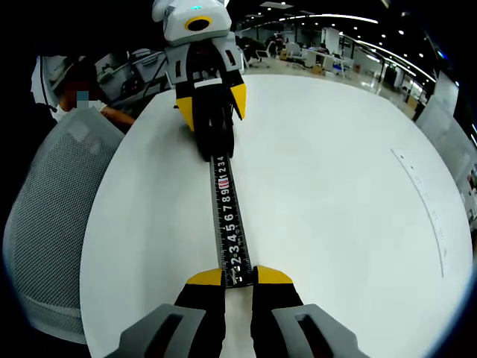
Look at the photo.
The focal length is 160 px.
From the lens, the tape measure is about 12.4 cm away.
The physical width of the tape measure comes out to 2.4 cm.
